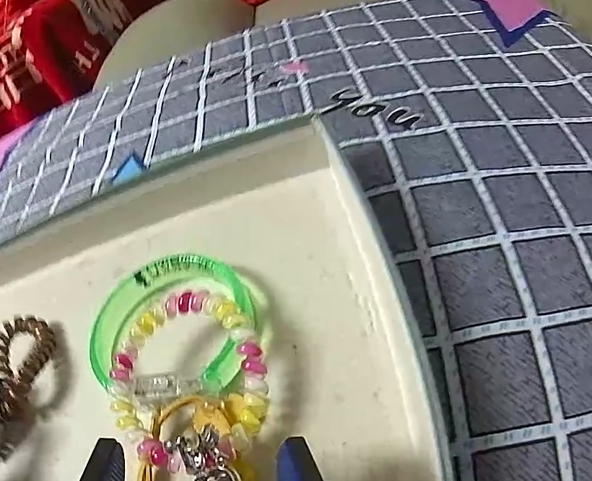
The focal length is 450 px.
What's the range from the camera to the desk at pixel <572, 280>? about 16.8 centimeters
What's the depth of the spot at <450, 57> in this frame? about 29.9 centimeters
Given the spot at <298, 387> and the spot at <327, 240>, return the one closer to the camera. the spot at <298, 387>
